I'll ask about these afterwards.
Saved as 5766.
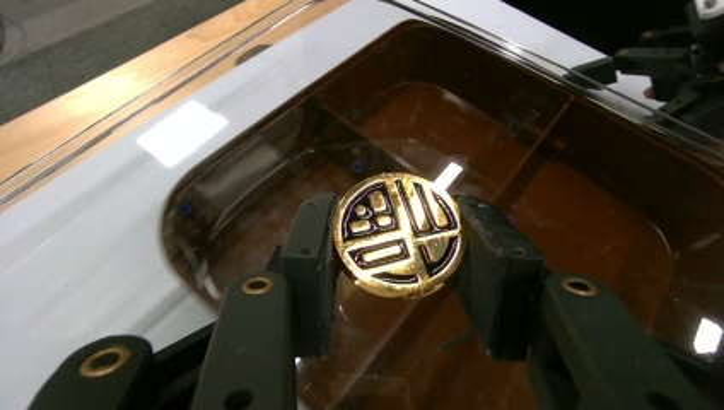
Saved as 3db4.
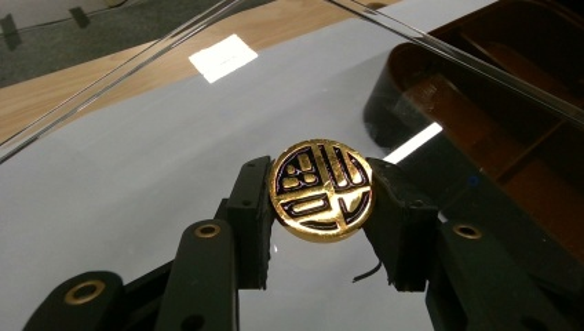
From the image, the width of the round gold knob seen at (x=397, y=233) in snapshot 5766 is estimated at 1.2 in.
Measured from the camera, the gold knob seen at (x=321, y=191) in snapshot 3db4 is 3.4 in away.
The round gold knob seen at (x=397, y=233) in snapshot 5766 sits 3.4 in from the camera.
